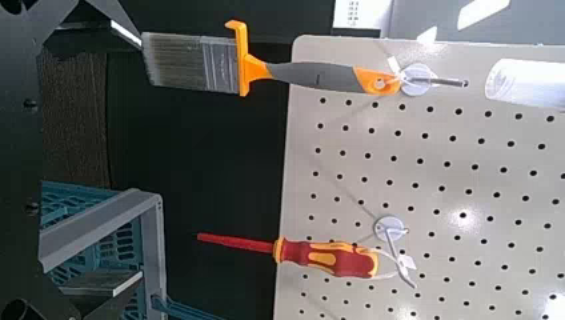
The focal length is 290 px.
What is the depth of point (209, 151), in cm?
38.9
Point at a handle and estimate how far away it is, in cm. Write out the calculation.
Pixel: (345, 260)
Opposite edges: (273, 254), (378, 263)
Size in the image = √((378 − 273)² + (263 − 254)²) = 105 px
True size ≈ 10.1 cm
Distance from the camera = focal length × true size ÷ size in the image = 290 × 10.1 ÷ 105 = 27.9 cm
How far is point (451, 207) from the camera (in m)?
0.33
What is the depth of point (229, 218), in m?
0.41
